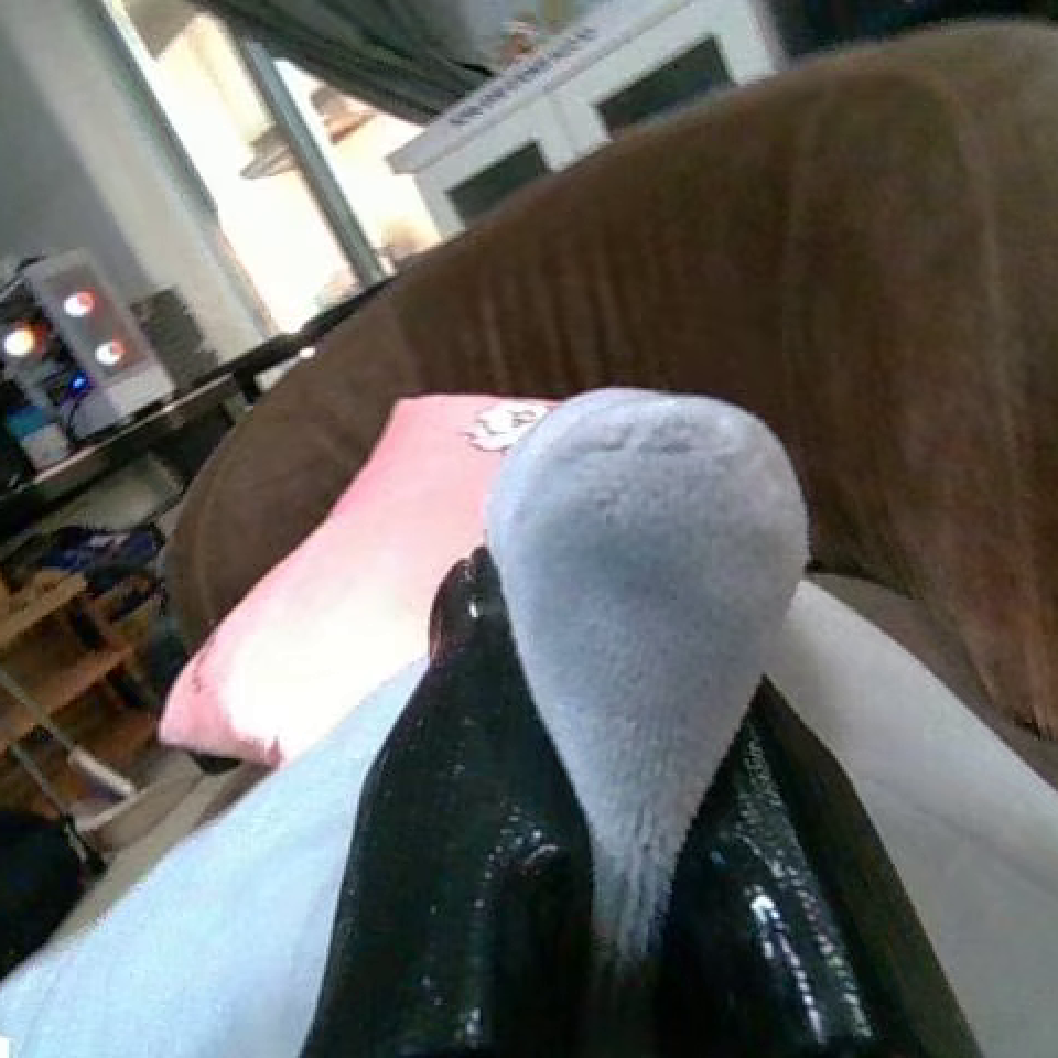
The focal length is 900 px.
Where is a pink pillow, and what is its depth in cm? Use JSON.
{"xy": [331, 622], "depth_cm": 61.2}
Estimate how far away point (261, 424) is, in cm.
90.1
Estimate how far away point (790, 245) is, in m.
0.610
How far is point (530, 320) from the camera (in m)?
0.827
